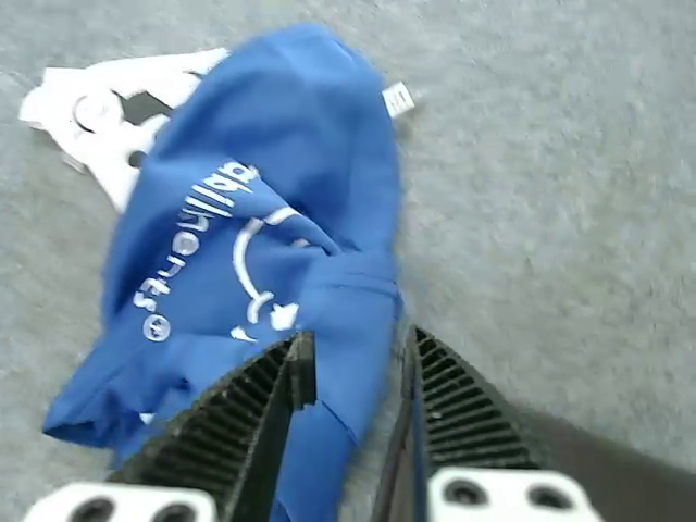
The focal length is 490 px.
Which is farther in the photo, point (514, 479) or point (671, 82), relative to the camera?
point (671, 82)

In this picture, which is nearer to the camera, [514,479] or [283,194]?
[514,479]

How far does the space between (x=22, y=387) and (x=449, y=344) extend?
0.776 feet

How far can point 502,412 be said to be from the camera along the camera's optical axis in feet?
0.310

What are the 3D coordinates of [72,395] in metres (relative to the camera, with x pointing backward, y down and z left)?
(-0.245, 0.069, 0.130)

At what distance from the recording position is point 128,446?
9.66 inches

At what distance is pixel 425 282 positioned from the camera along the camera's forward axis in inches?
11.00

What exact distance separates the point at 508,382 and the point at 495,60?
7.45 inches

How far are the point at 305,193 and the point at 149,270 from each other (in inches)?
3.56

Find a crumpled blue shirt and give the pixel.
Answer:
(256, 238)

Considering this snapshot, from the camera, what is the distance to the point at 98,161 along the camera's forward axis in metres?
0.273

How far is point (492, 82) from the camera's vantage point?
298mm

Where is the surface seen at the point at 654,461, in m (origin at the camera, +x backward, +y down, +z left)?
(-0.266, 0.111, -0.171)

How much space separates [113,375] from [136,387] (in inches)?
0.53

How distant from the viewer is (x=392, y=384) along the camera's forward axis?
27.2cm

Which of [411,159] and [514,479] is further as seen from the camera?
[411,159]

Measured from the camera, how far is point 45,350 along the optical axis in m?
0.275

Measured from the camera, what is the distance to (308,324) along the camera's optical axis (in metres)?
0.247
